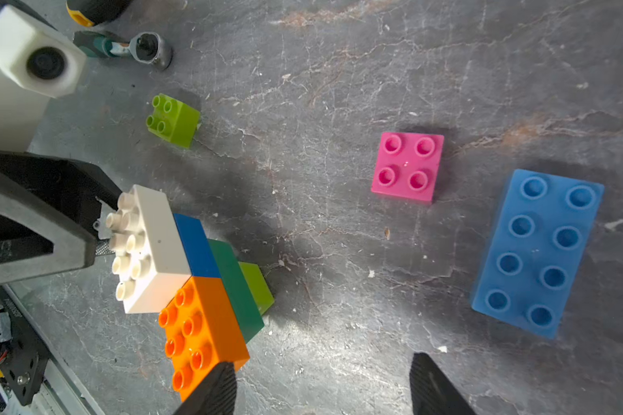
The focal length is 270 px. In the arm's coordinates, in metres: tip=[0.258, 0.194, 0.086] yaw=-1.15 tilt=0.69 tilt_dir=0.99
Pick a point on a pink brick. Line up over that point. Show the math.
Pink brick: pixel (408, 168)
Where the gripper would land: (369, 331)
Offset right in the image: about 0.026 m
Offset up in the image: about 0.085 m
Image right, in the arm's axes = (cos(yaw), sin(yaw)) = (cos(-1.15), sin(-1.15)) = (0.408, -0.913)
Image up, in the arm's axes = (-sin(yaw), cos(yaw)) = (0.913, 0.408)
Move = offset right * image right + offset up * image up = 0.026 * (0.408, -0.913) + 0.085 * (0.913, 0.408) = (0.088, 0.011) m
Goal = tip + move = (0.258, 0.194) + (0.088, 0.011) = (0.346, 0.205) m
Distance to move = sqrt(0.088^2 + 0.011^2) = 0.089 m
Lined up to begin with (within 0.02 m)? 0.089 >= 0.02, so no
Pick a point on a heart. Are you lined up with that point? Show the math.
Heart: pixel (195, 279)
Where the gripper would land: (369, 331)
Offset right in the image: about -0.076 m
Offset up in the image: about 0.030 m
Image right, in the arm's axes = (cos(yaw), sin(yaw)) = (cos(-1.15), sin(-1.15)) = (0.408, -0.913)
Image up, in the arm's axes = (-sin(yaw), cos(yaw)) = (0.913, 0.408)
Move = offset right * image right + offset up * image up = -0.076 * (0.408, -0.913) + 0.030 * (0.913, 0.408) = (-0.004, 0.082) m
Goal = tip + move = (0.258, 0.194) + (-0.004, 0.082) = (0.254, 0.276) m
Distance to move = sqrt((-0.004)^2 + 0.082^2) = 0.082 m
Lined up (within 0.02 m)? 0.082 >= 0.02, so no
